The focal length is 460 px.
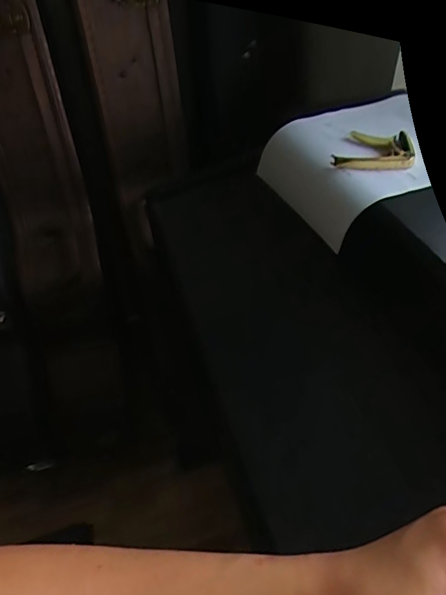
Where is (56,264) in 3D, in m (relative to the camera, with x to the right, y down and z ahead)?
(-0.344, -0.069, 0.942)

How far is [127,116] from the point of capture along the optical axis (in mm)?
1005

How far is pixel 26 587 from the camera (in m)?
0.265

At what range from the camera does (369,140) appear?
0.540 meters

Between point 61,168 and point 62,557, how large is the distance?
3.568 feet

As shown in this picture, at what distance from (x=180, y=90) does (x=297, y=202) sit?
44.5 centimetres

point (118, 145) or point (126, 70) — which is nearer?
point (126, 70)

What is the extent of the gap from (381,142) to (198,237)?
34.6cm

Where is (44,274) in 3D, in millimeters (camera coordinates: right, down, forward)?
(-364, -47, 930)

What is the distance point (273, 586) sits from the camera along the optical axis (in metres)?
0.251

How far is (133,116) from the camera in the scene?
3.312 ft

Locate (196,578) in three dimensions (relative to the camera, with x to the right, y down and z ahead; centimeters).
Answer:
(-1.5, 16.4, 26.6)

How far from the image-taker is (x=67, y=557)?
28.7 centimetres

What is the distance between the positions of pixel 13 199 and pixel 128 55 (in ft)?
2.031

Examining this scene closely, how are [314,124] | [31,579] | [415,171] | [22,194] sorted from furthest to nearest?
[22,194]
[314,124]
[415,171]
[31,579]

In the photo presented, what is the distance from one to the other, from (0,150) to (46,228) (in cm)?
32.4

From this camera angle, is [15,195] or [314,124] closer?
[314,124]

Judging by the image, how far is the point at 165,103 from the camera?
3.276ft

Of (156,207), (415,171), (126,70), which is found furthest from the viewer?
(126,70)

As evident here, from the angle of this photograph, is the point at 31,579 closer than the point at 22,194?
Yes

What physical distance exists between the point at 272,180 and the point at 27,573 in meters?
0.555

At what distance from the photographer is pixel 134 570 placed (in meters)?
0.279

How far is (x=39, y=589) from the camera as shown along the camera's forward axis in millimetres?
266
